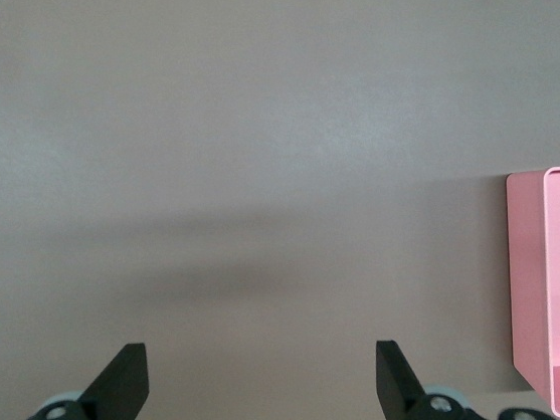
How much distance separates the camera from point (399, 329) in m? 0.587
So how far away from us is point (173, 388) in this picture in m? 0.608
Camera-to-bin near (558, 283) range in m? 0.569
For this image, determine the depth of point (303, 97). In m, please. 0.557
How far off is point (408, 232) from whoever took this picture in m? 0.571
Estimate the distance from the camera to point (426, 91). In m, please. 0.550
